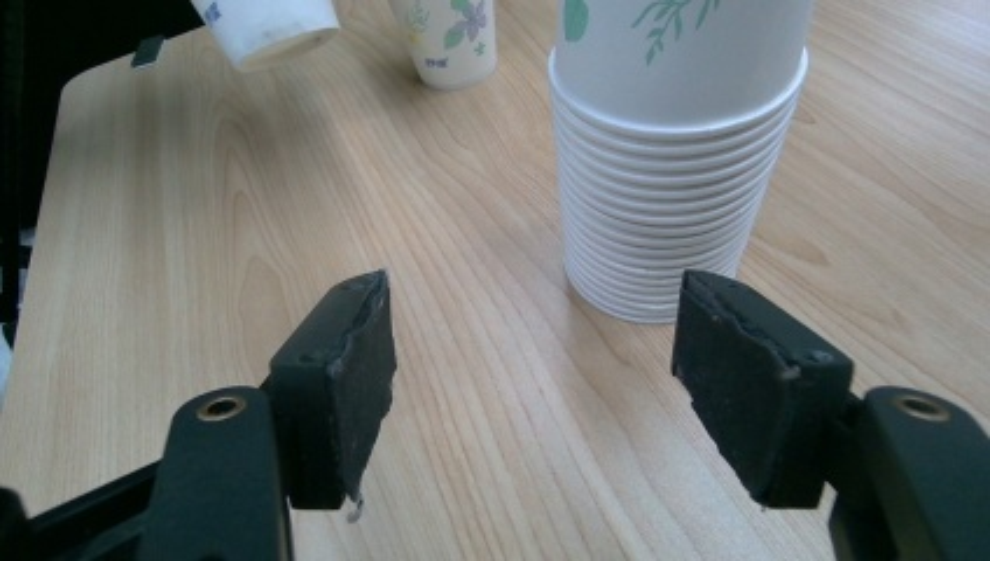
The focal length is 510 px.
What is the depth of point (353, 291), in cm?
9.2
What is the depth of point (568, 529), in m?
0.164
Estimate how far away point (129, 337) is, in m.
0.245
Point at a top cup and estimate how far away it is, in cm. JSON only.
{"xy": [675, 64], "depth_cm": 11.9}
